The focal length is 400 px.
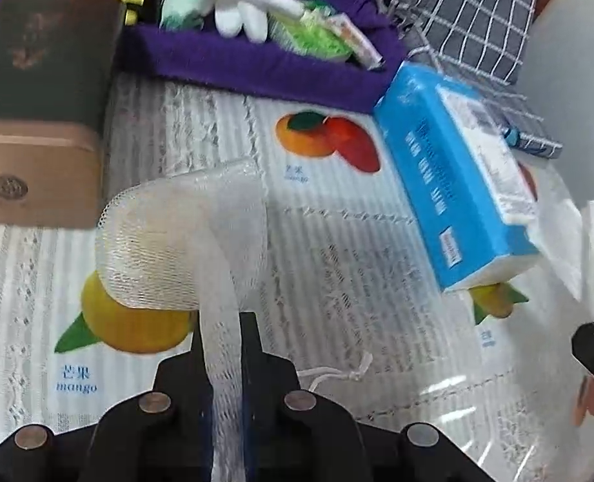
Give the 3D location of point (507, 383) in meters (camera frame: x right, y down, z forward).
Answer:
(0.153, 0.099, 0.240)

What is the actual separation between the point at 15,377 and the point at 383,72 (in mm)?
364

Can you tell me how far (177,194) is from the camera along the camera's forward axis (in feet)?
0.458

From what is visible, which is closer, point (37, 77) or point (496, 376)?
point (37, 77)

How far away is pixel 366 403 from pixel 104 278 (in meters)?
0.141

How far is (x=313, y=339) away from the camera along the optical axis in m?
0.195

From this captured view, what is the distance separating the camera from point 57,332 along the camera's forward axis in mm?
142

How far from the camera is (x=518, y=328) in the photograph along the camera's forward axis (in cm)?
27.1

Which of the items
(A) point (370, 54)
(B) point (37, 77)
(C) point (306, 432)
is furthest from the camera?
(A) point (370, 54)

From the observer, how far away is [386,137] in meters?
0.296

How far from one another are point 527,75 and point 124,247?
0.777 m

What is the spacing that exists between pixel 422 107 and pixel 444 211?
0.073 meters

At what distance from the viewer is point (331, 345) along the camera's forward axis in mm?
197

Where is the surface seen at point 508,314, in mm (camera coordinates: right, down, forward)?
(165, 57, 272)

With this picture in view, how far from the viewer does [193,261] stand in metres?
0.132

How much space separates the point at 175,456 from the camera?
0.217 ft

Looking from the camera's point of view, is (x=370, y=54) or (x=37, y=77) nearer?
(x=37, y=77)

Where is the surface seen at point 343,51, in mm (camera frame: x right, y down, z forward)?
(43, -153, 298)

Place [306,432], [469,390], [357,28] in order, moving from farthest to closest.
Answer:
[357,28]
[469,390]
[306,432]

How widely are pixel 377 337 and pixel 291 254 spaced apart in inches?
2.59

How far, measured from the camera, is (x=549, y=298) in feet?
1.021

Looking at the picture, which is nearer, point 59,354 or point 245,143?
point 59,354

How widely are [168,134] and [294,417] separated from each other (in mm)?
188
